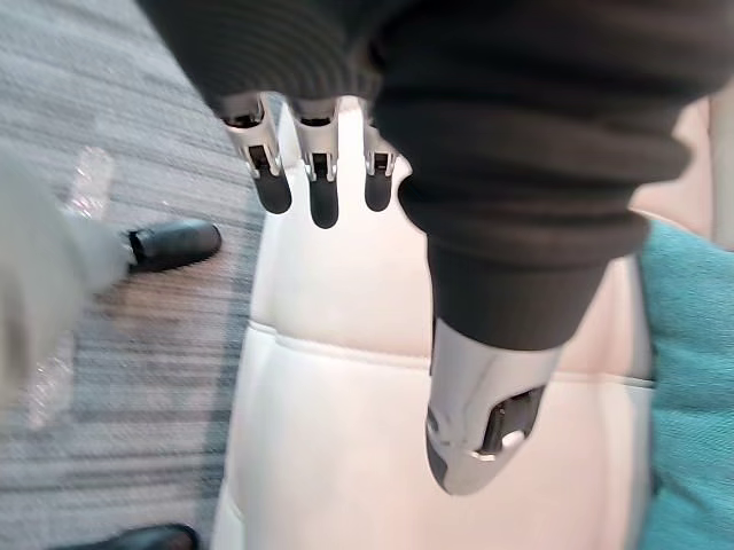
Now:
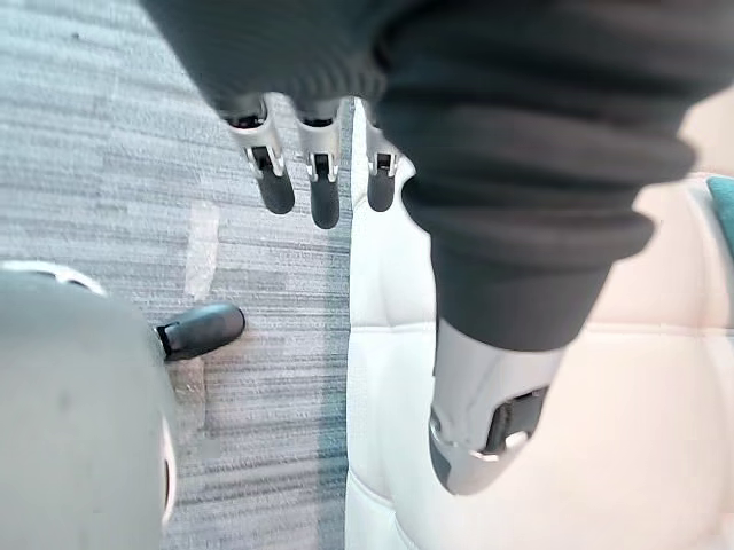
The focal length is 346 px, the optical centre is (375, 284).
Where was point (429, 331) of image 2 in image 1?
[294, 348]
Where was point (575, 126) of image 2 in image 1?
on the gripper
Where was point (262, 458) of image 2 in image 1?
[136, 449]
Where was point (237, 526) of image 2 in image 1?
[100, 518]
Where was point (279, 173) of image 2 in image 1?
on the gripper
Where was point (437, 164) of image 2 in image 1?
on the gripper
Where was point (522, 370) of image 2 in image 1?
on the gripper
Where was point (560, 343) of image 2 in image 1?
on the gripper
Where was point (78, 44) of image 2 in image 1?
out of view
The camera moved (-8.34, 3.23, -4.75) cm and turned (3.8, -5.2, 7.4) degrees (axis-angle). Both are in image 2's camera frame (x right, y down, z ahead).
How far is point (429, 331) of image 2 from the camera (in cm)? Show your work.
Same point in image 1: (294, 348)
Lens distortion: small
With the camera's turn undone = (294, 348) rotated by (-3.8, 5.2, -7.4) degrees = (336, 379)
Shift in x = 336 − 429 = -93 px
Pixels from centre = 336 − 375 = -39 px
Depth = (focal length × move right − pixels from centre × move ahead) ÷ shift = (346 × (-8.34) − (-39) × (-4.75)) ÷ (-93) = (-2885.64 − 185.25) ÷ (-93) = -3070.89 ÷ (-93) = 33.0 cm
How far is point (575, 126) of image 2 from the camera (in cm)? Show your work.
Same point in image 1: it moves with the camera, so can't triangulate
Estimated depth ≈ 4.5 cm
